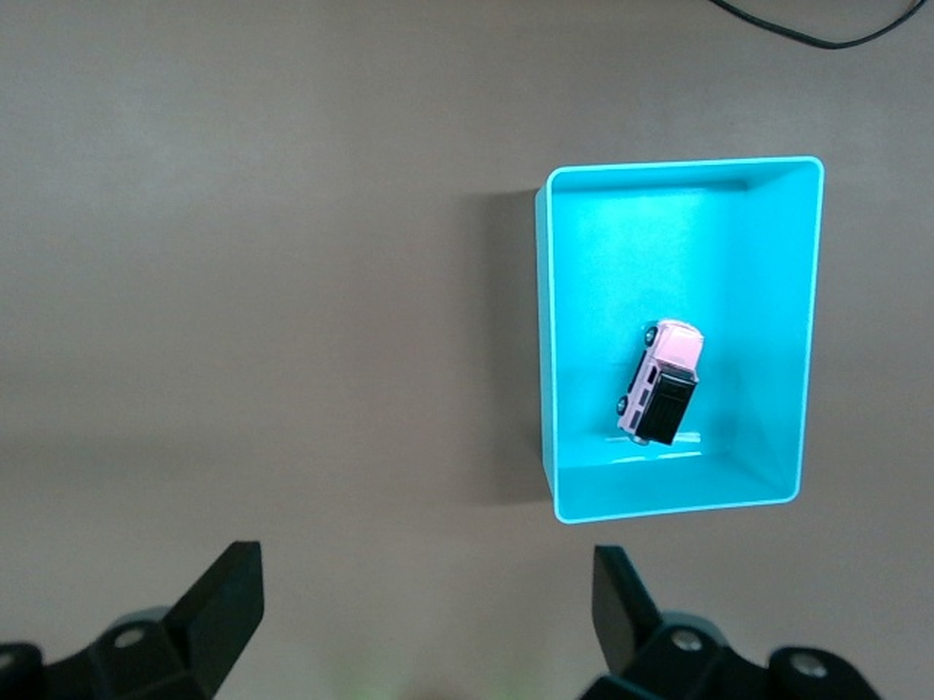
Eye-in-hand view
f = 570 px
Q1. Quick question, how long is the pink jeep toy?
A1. Roughly 128 mm.

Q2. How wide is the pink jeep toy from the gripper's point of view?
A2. The pink jeep toy: about 57 mm.

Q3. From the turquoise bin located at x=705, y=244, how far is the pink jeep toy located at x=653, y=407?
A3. approx 182 mm

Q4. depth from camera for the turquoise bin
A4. Depth: 589 mm.

